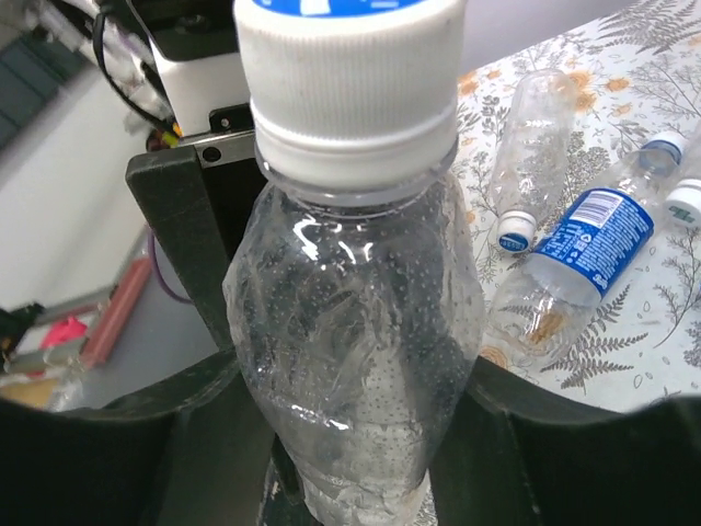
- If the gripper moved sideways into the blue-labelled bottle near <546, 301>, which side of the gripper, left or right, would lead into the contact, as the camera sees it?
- Right.
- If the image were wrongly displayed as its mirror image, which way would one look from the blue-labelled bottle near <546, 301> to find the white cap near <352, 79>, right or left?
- Right.
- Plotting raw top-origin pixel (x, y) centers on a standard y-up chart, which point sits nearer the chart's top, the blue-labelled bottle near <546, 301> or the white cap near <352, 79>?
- The blue-labelled bottle.
